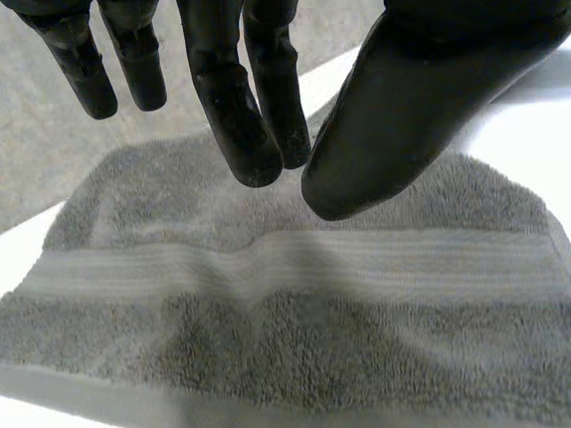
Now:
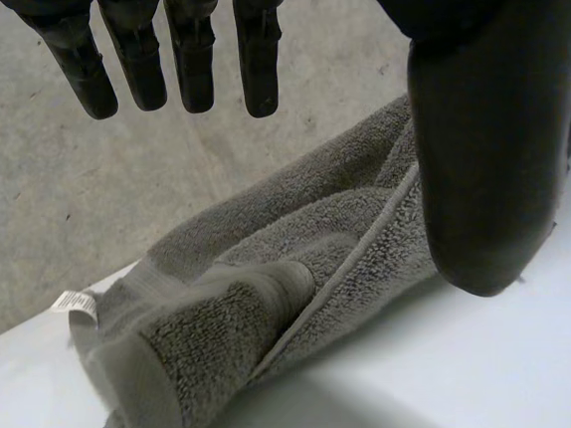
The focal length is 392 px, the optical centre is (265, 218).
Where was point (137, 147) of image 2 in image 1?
[48, 103]
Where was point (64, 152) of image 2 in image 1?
out of view
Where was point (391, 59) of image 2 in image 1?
[304, 8]
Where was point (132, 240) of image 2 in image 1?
[52, 186]
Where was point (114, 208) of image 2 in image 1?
[32, 158]
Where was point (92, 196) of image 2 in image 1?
[9, 148]
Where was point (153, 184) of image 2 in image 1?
[67, 136]
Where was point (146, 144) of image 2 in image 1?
[57, 100]
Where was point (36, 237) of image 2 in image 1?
out of view
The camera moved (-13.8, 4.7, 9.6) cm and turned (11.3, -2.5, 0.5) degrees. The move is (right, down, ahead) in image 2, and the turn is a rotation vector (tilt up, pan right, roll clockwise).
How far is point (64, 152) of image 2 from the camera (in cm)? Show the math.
Same point in image 1: out of view, so can't triangulate
Depth ≈ 52.5 cm
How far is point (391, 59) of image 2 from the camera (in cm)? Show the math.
Same point in image 1: (304, 8)
Lens distortion: small
With the camera's turn undone = (304, 8) rotated by (-11.3, 2.5, -0.5) degrees = (316, 98)
Disparity in x = 316 - 391 = -75 px
Pixels from centre = 316 - 265 = 51 px
Depth = (focal length × move right - pixels from centre × move ahead) / disparity = (392 × (-13.8) - 51 × 9.6) / (-75) = (-5409.6 - 489.6) / (-75) = -5899.2 / (-75) = 78.7 cm
